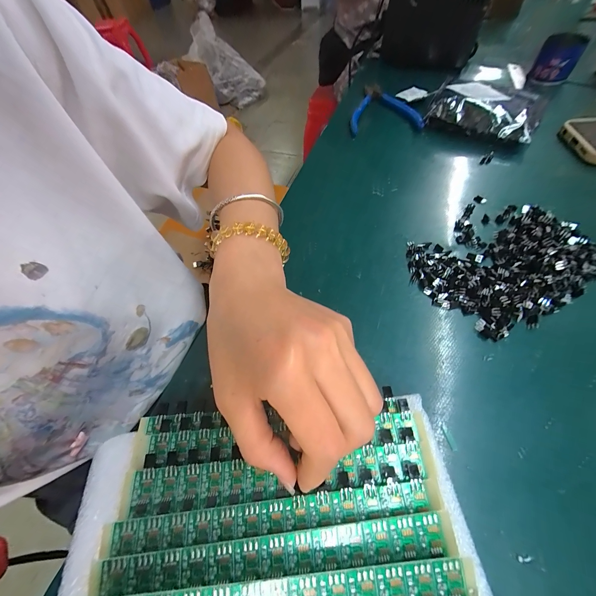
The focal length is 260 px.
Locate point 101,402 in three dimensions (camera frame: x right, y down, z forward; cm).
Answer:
(-17.0, 9.1, 22.3)

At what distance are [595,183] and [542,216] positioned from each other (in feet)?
0.399

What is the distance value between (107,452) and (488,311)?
280 millimetres

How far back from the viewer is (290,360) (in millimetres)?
101

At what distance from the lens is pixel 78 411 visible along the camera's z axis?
20.7 centimetres

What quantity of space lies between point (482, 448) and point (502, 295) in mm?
116

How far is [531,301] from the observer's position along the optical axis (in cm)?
20.1

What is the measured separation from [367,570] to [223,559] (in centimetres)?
6.4

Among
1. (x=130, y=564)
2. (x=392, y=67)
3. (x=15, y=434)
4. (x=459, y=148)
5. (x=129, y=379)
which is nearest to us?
(x=130, y=564)

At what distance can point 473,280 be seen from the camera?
0.695ft

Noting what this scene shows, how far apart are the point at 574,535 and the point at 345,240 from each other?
0.246m

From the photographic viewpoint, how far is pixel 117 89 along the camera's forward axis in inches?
7.11

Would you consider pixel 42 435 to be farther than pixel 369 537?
Yes

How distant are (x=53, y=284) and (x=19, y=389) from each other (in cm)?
7.2

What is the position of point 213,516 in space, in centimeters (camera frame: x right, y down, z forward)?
(-4.2, 10.9, 12.8)

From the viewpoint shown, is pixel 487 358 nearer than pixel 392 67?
Yes

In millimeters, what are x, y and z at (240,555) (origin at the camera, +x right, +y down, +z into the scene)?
(-26, 118, 117)

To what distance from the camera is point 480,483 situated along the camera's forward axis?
14.9 centimetres

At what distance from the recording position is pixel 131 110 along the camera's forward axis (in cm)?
18.9

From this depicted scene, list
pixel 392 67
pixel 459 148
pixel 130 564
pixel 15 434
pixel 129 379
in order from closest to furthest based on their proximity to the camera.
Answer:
pixel 130 564 < pixel 15 434 < pixel 129 379 < pixel 459 148 < pixel 392 67

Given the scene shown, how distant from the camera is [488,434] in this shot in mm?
161

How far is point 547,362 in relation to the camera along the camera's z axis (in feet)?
0.603

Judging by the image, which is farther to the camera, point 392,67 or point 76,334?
point 392,67
